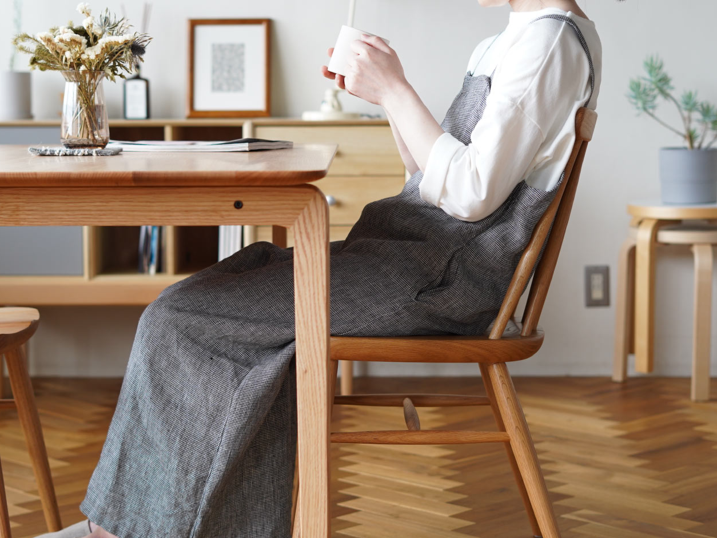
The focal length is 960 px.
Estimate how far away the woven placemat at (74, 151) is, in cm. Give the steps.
Endpoints: (28, 151), (122, 151)
Physical span ≈ 14.1 cm
Span in pixels = 122 - 28 = 94 px
Depth = focal length * physical span / span in pixels = 960 * 14.1 / 94 = 144.0 cm
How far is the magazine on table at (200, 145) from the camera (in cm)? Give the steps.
Endpoints: (108, 144), (293, 144)
Physical span ≈ 29.9 cm
Span in pixels = 293 - 108 = 185 px
Depth = focal length * physical span / span in pixels = 960 * 29.9 / 185 = 155.2 cm
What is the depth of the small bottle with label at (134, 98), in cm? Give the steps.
Endpoints: (137, 71), (137, 119)
Physical span ≈ 14.9 cm
Span in pixels = 119 - 71 = 48 px
Depth = focal length * physical span / span in pixels = 960 * 14.9 / 48 = 298.0 cm
